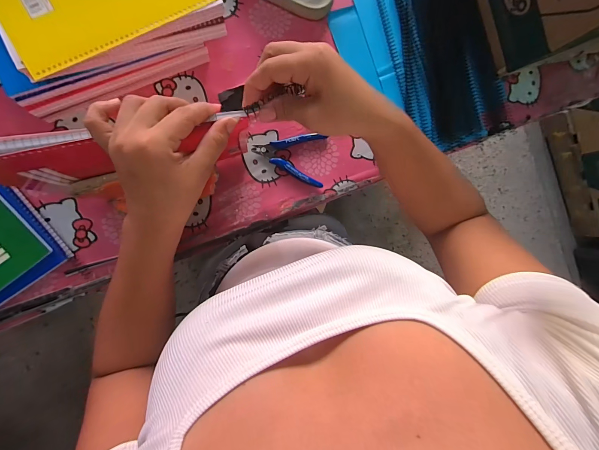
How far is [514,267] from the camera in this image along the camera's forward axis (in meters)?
0.259

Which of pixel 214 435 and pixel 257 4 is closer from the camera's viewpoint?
pixel 214 435

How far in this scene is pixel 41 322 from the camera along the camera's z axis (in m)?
1.271

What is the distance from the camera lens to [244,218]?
0.472m

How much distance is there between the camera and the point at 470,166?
1519 mm

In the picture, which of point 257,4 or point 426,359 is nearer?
point 426,359

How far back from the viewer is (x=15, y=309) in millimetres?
421

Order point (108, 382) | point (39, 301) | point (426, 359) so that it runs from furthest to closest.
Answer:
point (39, 301), point (108, 382), point (426, 359)

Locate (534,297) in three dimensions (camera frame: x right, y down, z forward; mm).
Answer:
(174, 53, 217)

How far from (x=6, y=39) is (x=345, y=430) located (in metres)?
0.517

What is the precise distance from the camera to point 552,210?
1.602 metres

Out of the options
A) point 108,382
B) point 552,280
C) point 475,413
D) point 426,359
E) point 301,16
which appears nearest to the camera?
point 475,413

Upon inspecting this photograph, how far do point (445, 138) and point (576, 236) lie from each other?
5.563 ft

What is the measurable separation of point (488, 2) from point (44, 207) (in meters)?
0.785

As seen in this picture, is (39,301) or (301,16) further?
(301,16)

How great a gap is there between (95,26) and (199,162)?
26.8 cm

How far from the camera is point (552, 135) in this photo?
155.7 cm

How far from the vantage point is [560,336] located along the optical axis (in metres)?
0.174

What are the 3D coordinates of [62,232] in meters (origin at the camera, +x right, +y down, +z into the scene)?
(-0.348, 0.010, 0.430)

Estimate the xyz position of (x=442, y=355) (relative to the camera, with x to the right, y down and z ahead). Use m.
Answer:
(0.086, 0.079, 0.176)

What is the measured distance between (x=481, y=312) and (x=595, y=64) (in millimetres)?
691

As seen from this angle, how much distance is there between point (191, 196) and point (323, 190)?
0.270 meters

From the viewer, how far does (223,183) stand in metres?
0.466
